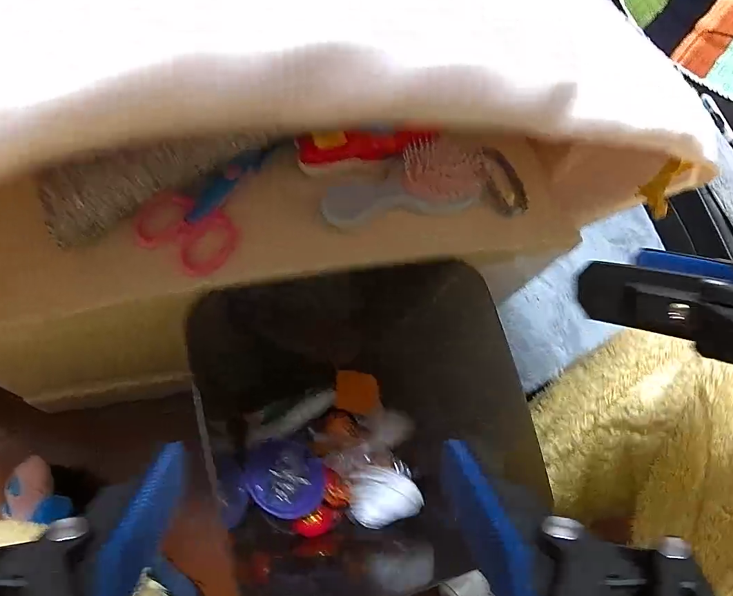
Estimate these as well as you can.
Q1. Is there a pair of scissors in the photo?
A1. Yes, a pair of scissors is lying on the ledge.

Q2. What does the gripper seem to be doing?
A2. It seems to be putting something into the dark container or reaching in to take something out.

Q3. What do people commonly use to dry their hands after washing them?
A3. A towel

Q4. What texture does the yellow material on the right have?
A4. It looks soft and fluffy, like fleece or plush.

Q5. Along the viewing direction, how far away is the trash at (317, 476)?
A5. 0.381 m.

